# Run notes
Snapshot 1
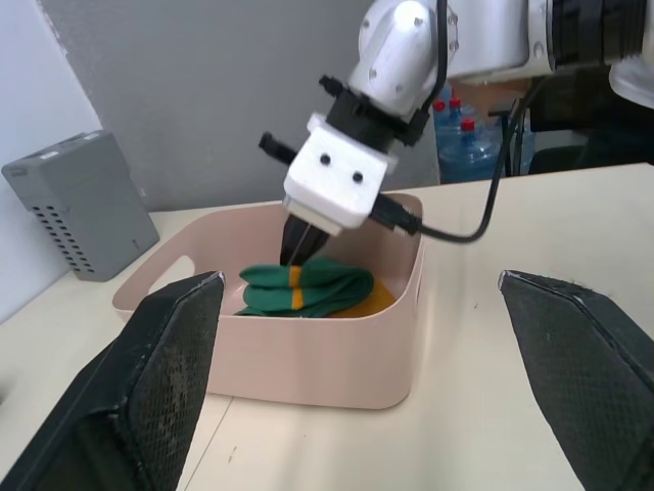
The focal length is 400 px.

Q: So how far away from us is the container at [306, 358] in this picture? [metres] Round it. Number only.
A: 0.27
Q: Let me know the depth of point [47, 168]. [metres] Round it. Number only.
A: 0.50
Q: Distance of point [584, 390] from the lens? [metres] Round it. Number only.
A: 0.07
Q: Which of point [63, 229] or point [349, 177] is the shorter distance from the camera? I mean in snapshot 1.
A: point [349, 177]
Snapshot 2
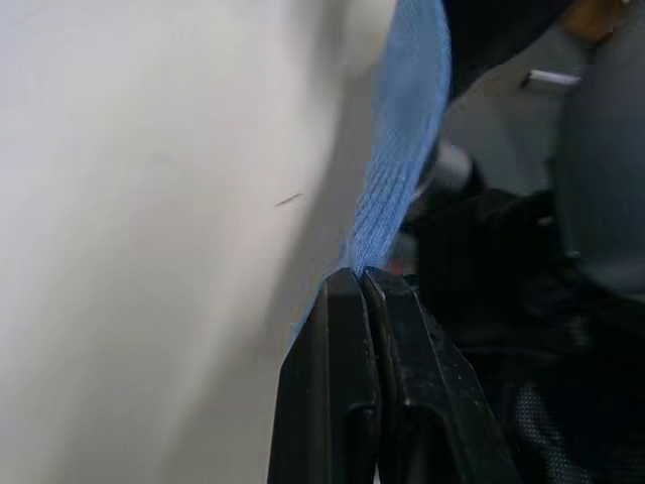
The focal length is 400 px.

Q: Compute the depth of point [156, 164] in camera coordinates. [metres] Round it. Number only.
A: 0.16
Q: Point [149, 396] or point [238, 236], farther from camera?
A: point [238, 236]
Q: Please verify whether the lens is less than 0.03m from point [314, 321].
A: No
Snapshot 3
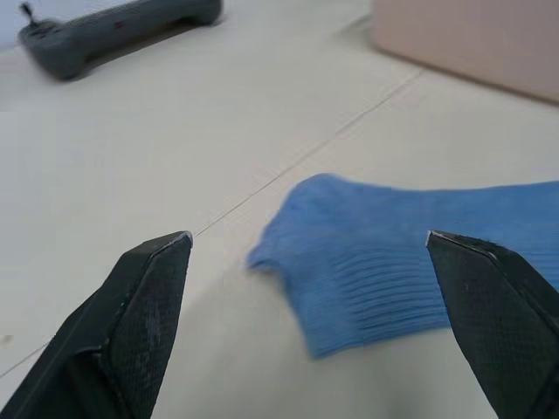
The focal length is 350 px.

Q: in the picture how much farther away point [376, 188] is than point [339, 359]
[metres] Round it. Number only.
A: 0.07
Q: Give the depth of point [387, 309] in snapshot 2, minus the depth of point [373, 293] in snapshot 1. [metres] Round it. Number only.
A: -0.31
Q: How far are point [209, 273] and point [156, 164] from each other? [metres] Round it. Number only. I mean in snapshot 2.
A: 0.05
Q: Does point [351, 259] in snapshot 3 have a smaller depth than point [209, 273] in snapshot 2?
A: No
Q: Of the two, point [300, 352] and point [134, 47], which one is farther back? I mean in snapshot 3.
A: point [134, 47]
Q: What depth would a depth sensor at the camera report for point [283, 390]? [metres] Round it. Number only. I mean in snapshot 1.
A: 0.30
